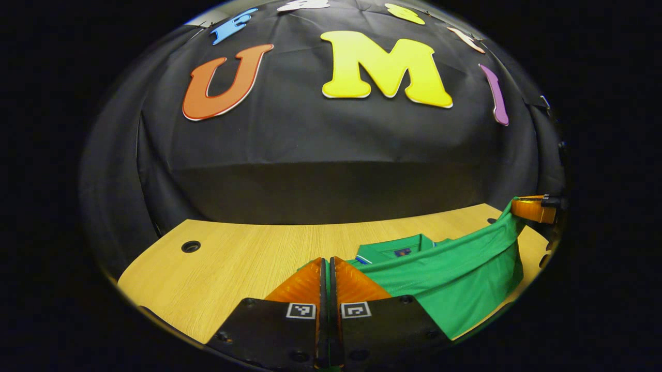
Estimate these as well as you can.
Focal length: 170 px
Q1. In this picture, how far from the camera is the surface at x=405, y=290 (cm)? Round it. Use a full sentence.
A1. Along the camera's viewing axis, the surface at x=405, y=290 is 17 cm out.

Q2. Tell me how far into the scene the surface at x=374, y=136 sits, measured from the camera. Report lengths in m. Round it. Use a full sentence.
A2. Relative to the camera, the surface at x=374, y=136 sits at a depth of 0.34 m.

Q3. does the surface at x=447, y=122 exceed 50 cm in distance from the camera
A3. no

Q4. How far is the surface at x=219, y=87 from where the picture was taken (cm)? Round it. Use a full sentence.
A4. The surface at x=219, y=87 has a depth from the camera of 28 cm.

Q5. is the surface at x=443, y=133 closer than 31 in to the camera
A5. yes

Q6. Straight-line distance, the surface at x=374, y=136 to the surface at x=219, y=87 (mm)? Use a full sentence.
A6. The distance of the surface at x=374, y=136 from the surface at x=219, y=87 is about 440 mm.

